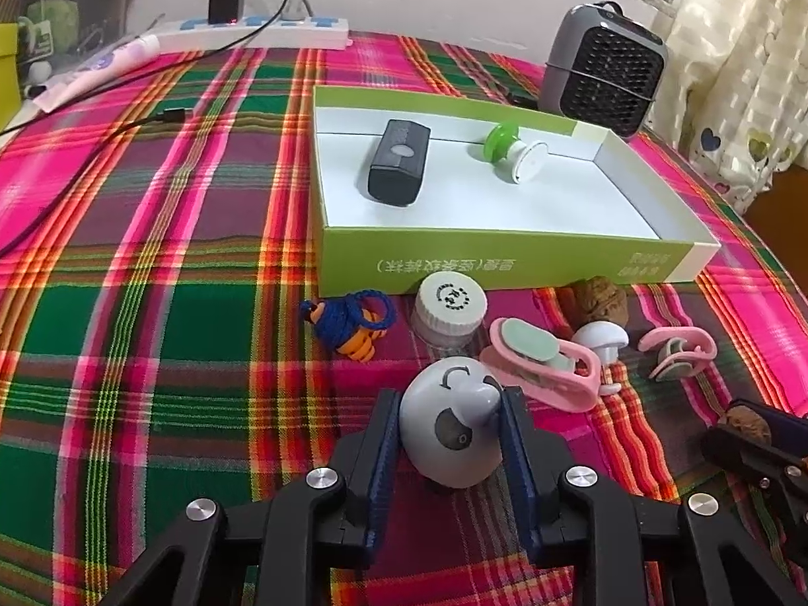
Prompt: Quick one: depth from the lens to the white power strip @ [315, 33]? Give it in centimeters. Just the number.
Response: 36.5

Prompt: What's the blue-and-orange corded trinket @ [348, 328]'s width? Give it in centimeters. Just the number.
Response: 2.8

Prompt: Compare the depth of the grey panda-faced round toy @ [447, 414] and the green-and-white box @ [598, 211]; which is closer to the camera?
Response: grey panda-faced round toy

